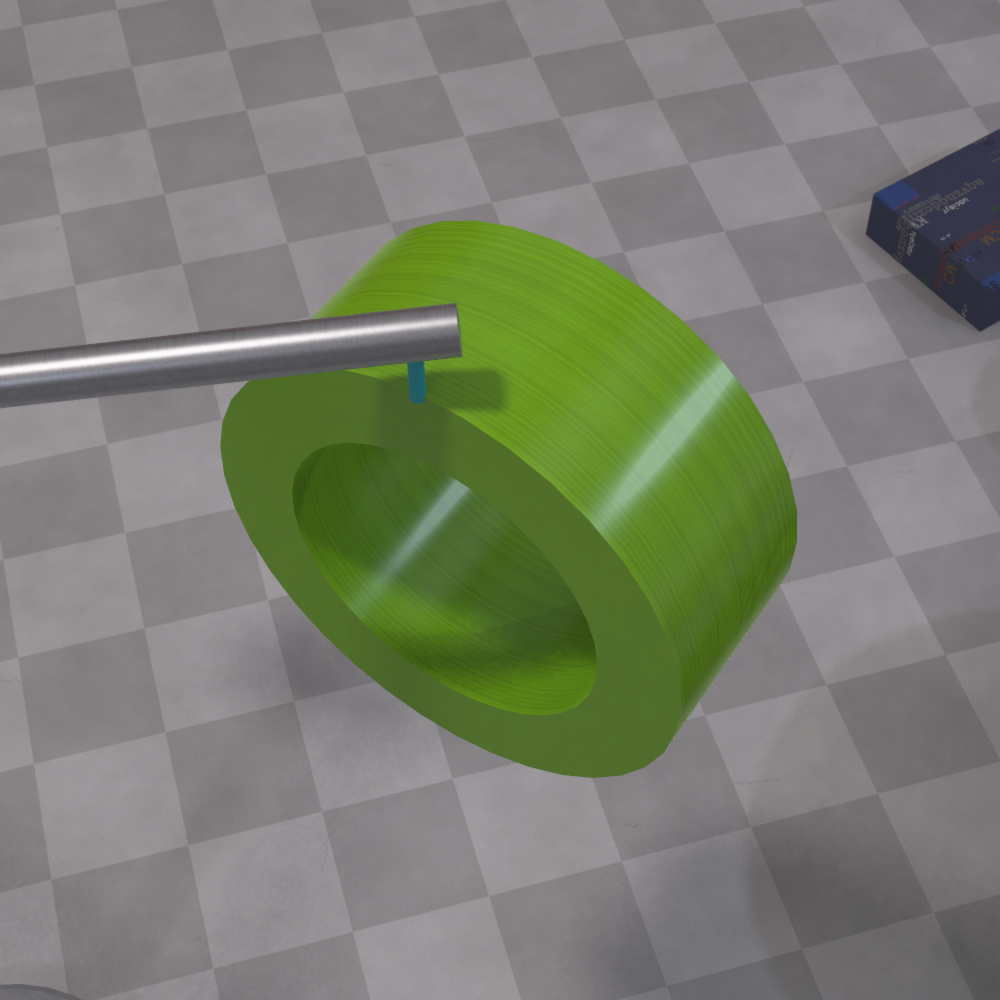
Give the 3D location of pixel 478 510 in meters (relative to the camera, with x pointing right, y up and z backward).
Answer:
(-0.005, -0.002, -0.440)

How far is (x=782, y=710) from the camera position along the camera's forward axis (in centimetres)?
73.5

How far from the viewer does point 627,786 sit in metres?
0.714

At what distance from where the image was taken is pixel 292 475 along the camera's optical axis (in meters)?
0.390

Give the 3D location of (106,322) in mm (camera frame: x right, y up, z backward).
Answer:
(-183, 82, -869)

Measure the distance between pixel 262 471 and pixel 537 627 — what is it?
0.241 ft

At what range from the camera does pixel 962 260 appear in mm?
852

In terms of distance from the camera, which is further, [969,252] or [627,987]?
[969,252]

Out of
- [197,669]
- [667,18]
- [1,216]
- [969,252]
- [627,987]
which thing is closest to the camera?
[627,987]

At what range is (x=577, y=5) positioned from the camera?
101.6 cm

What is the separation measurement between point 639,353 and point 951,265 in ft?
1.765

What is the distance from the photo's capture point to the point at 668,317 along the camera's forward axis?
1.185ft

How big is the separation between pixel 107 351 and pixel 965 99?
2.396 ft

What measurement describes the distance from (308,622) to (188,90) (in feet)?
1.138

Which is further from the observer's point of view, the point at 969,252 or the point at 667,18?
the point at 667,18

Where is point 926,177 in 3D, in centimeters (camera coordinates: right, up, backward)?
(20.2, 15.3, -88.7)

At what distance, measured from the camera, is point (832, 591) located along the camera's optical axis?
2.528ft

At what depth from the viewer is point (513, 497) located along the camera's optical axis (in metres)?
0.347

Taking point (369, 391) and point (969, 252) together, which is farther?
point (969, 252)

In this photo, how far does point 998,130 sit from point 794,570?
273 millimetres

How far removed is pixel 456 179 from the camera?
36.57 inches

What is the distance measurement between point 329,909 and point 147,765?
9.5 centimetres

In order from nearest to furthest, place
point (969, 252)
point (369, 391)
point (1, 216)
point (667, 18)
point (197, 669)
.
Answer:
1. point (369, 391)
2. point (197, 669)
3. point (969, 252)
4. point (1, 216)
5. point (667, 18)
